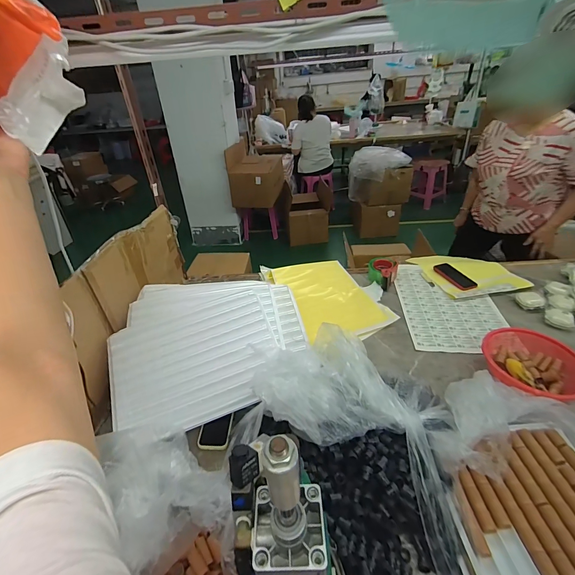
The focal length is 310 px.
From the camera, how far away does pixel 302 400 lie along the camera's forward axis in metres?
0.699

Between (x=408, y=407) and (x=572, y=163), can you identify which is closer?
(x=408, y=407)

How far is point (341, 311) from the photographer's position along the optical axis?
1.272m

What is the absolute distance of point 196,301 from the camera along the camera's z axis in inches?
38.04

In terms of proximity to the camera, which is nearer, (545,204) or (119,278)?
(119,278)

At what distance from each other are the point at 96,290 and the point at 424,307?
3.635 feet

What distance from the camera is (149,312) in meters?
0.958

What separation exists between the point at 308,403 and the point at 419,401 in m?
0.289

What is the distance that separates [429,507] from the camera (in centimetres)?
62.5

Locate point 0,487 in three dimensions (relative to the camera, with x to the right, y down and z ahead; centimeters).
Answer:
(-15.0, 10.4, 16.8)

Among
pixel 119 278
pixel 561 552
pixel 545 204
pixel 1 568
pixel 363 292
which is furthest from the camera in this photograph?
pixel 545 204

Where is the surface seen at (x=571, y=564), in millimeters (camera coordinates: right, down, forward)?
(470, 456, 578)

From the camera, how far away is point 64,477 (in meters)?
0.184

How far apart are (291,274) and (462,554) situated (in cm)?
92.6

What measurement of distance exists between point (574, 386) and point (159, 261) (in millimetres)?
1381

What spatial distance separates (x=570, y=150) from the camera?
1263 mm

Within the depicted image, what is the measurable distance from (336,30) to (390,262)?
1025 mm

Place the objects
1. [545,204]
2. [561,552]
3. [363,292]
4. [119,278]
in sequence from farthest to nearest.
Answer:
1. [545,204]
2. [363,292]
3. [119,278]
4. [561,552]

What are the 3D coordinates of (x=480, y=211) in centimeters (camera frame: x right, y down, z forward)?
(98.7, -39.5, 162.1)

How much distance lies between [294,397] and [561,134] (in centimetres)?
148.0

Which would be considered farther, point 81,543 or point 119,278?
point 119,278

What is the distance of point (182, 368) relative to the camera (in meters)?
0.865

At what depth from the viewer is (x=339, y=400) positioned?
713mm
